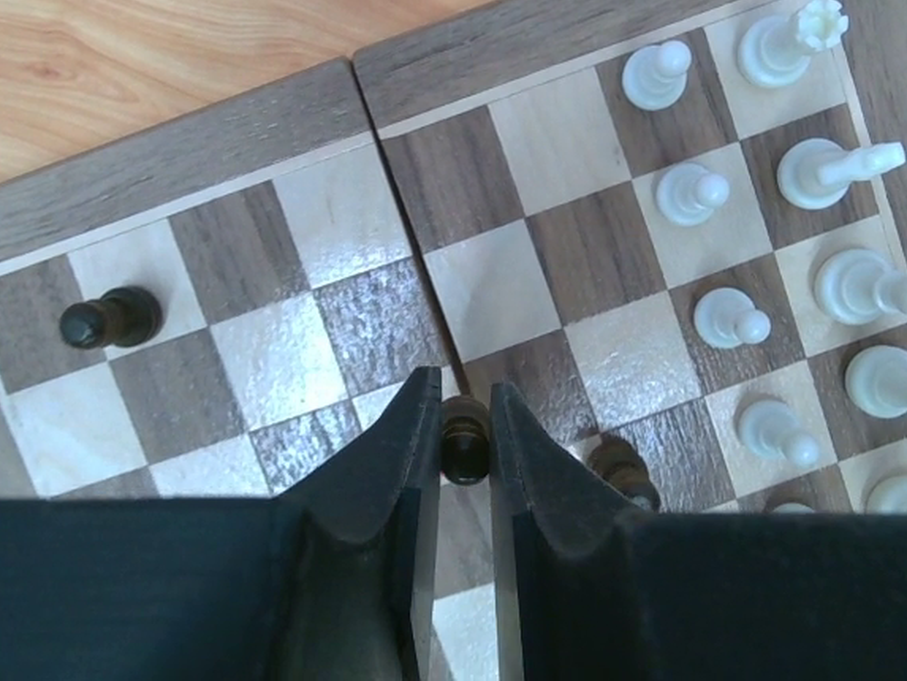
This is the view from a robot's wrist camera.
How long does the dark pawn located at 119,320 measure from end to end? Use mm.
roughly 26 mm
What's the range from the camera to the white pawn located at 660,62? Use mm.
roughly 155 mm
